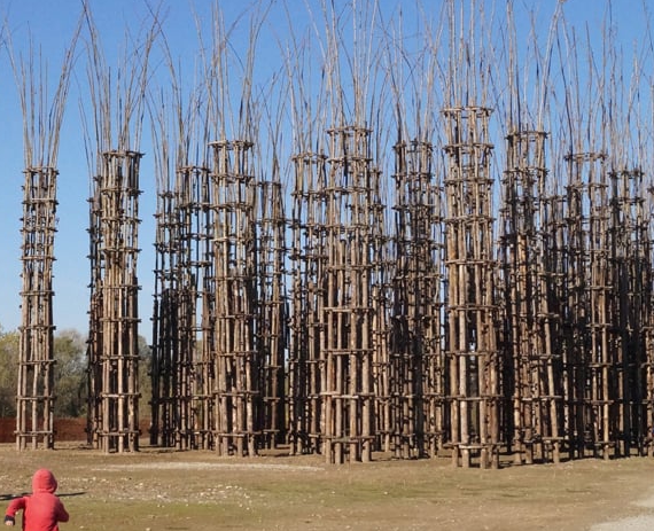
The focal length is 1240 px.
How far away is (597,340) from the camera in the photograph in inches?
1240

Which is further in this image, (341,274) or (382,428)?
(382,428)

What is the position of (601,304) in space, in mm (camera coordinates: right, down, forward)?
(6598, 937, 29689)

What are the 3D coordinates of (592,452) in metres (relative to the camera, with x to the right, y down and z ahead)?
(7.04, 4.96, 32.79)

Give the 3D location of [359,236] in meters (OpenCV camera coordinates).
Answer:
(0.73, -0.64, 27.66)

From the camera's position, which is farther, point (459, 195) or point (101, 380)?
point (101, 380)

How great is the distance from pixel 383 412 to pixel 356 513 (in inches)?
585

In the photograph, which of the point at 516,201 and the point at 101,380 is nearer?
the point at 516,201

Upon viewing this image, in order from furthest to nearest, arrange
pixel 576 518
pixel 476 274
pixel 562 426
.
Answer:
pixel 562 426
pixel 476 274
pixel 576 518

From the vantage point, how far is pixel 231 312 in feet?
99.6

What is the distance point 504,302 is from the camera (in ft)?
102

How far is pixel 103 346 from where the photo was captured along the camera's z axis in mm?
31774

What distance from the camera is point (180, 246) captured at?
3605 cm

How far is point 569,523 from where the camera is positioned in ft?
53.1

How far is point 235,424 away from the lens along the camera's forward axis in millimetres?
30307

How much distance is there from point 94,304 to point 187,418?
4.34 metres

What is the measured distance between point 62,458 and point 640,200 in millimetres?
15983

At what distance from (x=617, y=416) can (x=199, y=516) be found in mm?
18745

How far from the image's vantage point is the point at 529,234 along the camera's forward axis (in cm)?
2894

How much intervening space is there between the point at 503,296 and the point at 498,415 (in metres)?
4.11

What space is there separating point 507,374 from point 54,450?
12165mm

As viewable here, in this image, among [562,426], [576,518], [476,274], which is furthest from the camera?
[562,426]

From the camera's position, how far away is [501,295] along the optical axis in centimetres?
3250
